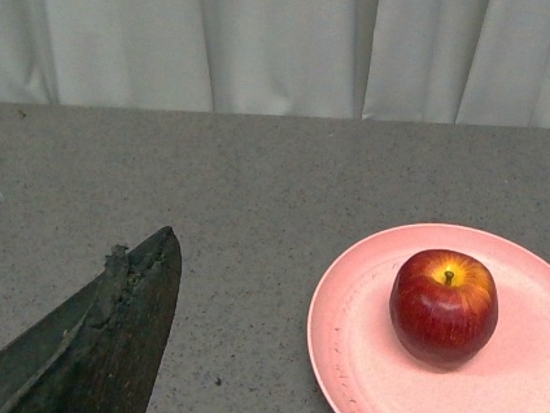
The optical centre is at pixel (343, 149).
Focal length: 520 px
Input: In centimeters, how far is the apple from the fingertips along x, y and z, given camera axes x right, y down, z forward? Positive values mean it lies in that axis's positive direction from the fingertips.
Output: [5.8, 8.8, 24.7]
